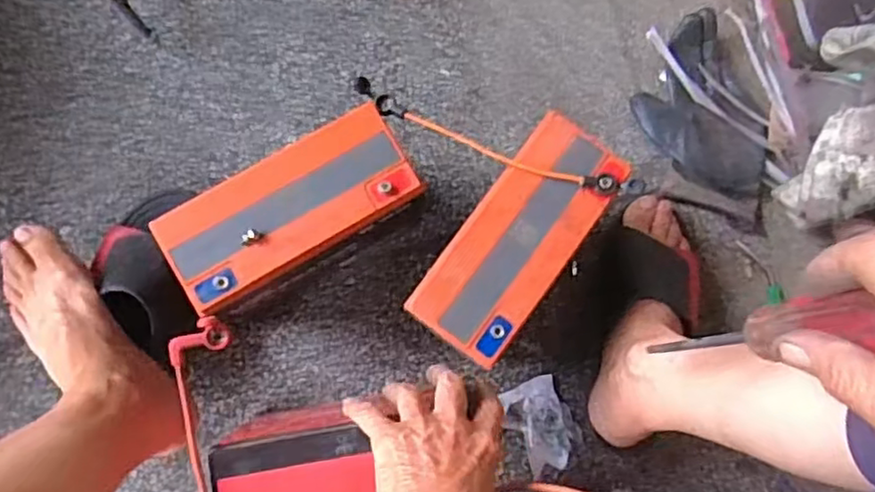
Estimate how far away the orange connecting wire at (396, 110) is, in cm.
46.2
